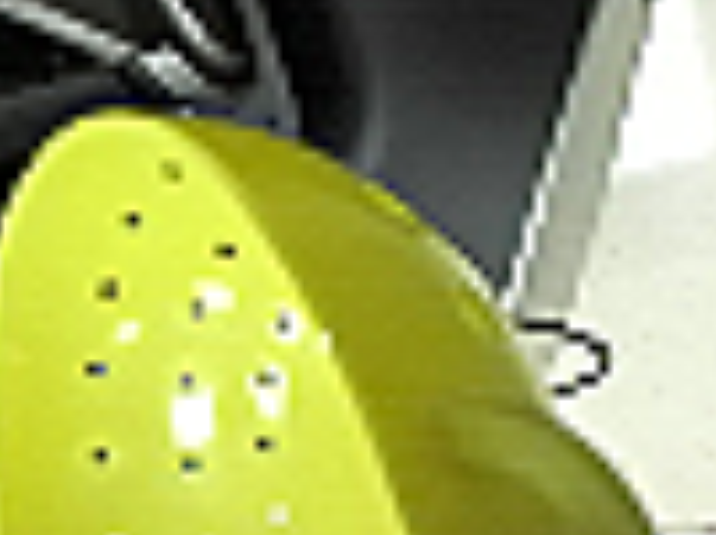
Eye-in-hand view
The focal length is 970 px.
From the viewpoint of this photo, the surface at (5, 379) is 8.2 in away.
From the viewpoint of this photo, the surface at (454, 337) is 6.1 in away.
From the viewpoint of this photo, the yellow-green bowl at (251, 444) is 8.2 in away.
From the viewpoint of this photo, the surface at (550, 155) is 16.2 in away.
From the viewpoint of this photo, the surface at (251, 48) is 16.2 in away.
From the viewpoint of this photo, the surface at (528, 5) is 15.8 in away.
